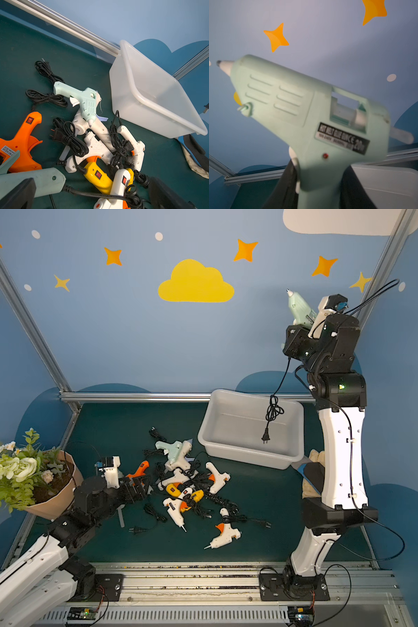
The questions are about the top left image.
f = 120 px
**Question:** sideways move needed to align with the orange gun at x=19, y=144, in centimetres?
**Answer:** left by 12.5 centimetres

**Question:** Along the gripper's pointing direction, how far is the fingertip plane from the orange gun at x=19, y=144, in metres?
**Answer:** about 0.088 metres

